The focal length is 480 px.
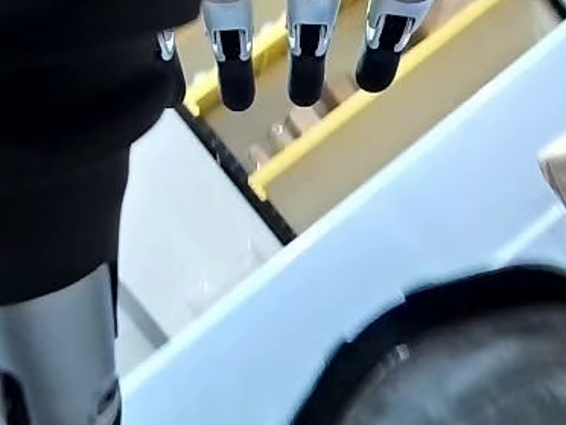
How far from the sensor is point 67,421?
81mm

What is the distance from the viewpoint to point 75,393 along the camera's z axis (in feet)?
0.26

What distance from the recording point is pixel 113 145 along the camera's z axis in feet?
0.20

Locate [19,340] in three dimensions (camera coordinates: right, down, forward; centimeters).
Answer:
(-3.7, 1.8, 6.9)

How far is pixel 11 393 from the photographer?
0.07m

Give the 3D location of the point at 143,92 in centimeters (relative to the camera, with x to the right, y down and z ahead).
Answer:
(-1.8, -1.5, 6.1)

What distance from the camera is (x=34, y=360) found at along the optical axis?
0.236 feet

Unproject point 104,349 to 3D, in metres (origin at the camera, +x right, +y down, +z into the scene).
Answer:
(-0.029, 0.022, 0.081)

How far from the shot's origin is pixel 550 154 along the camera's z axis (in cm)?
31.4

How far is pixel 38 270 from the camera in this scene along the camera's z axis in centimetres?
6.5

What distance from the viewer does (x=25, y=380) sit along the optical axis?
0.07 metres

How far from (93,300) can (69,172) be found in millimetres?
24

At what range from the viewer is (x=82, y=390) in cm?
8.0
